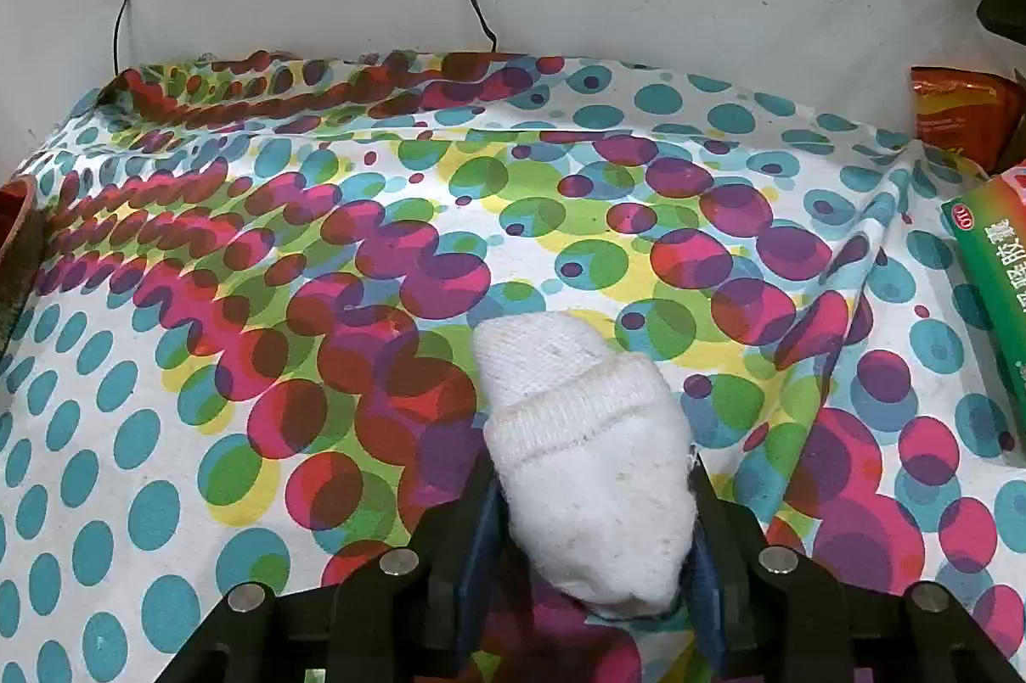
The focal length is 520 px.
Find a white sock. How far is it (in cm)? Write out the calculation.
Position in the image: (586, 429)
Edge pixels: (500, 476), (688, 451)
Size in the image = √((688 - 500)² + (476 - 451)²) = 190 px
True size ≈ 3.6 cm
Distance from the camera = focal length × true size / size in the image = 520 × 3.6 / 190 = 9.9 cm
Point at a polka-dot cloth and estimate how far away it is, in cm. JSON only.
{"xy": [232, 388], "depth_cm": 14.5}
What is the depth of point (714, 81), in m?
0.261
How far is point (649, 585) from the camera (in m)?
0.082
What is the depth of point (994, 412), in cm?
13.6
